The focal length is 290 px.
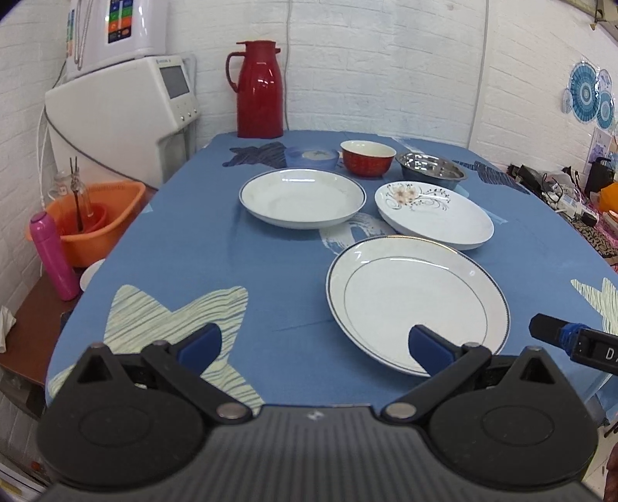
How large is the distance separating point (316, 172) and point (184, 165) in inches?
12.30

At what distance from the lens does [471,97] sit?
808 mm

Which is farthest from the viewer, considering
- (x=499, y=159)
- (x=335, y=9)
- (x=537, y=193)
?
(x=499, y=159)

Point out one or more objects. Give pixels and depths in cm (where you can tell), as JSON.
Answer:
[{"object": "small blue dish", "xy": [311, 156]}, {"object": "orange basin", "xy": [96, 248], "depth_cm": 48.1}, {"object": "steel bowl", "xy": [431, 168]}, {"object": "red bowl", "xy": [367, 157], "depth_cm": 47.9}, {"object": "pink bottle", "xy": [54, 256]}, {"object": "flower-patterned plate", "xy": [433, 214], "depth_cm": 42.0}]

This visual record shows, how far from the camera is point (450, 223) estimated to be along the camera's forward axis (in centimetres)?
40.5

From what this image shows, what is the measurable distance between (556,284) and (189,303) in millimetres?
466

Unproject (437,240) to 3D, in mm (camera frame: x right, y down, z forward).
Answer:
(138, -19, 317)

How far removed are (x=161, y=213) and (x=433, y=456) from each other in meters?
0.446

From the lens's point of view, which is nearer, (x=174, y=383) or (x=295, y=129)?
(x=174, y=383)

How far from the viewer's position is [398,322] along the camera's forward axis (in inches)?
9.65

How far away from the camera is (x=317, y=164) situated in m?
0.532

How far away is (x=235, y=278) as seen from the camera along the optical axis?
28.8 centimetres

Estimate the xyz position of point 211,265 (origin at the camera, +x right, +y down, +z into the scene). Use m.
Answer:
(-0.119, 0.010, 0.301)

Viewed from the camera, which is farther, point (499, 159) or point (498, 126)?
point (499, 159)

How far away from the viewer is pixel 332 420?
5.6 centimetres

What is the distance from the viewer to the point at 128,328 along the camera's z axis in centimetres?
22.1

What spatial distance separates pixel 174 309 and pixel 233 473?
24.2cm

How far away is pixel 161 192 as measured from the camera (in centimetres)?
44.6
